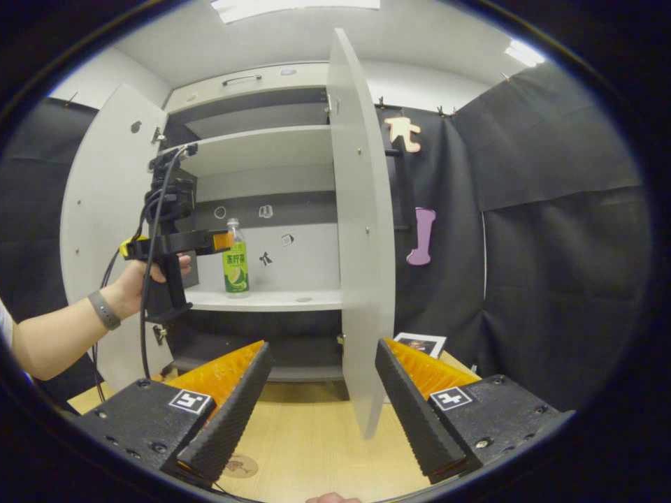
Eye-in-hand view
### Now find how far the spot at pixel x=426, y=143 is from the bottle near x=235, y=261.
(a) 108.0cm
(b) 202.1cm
(a) 108.0cm

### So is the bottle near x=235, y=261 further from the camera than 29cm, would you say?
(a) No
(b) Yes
(b) Yes

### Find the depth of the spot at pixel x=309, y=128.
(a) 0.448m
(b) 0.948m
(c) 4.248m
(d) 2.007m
(a) 0.448m

